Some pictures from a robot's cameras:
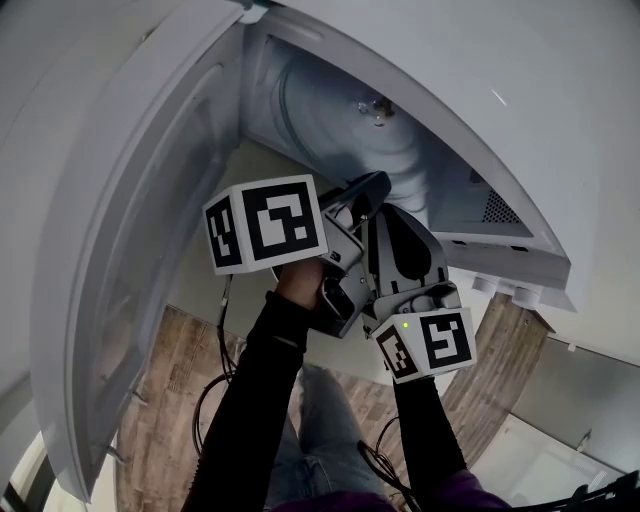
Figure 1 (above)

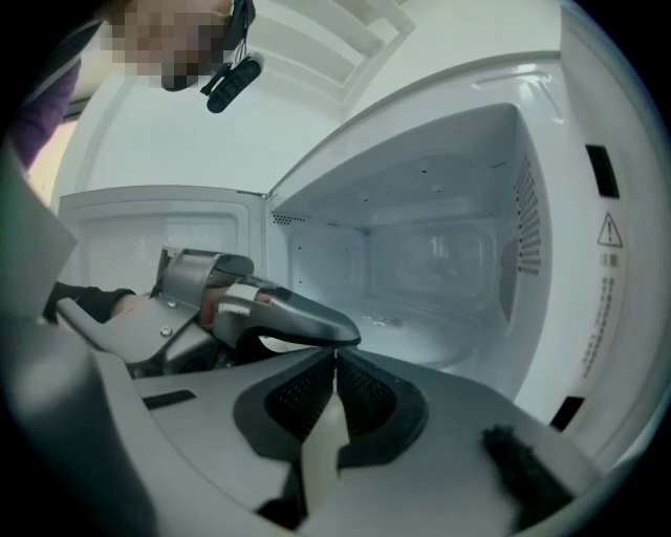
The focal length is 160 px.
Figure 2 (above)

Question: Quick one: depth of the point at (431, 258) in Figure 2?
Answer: About 29.6 cm

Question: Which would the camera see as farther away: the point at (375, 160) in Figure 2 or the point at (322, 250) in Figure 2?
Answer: The point at (322, 250) in Figure 2

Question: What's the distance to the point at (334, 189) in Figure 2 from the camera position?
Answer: About 14.9 cm

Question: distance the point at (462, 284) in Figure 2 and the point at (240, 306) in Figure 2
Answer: About 34.2 cm

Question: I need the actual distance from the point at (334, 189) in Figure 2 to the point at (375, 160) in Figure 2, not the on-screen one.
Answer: About 5.8 cm

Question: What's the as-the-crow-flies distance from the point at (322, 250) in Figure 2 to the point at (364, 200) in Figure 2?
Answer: About 12.9 cm

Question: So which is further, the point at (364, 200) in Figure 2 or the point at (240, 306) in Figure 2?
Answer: The point at (364, 200) in Figure 2

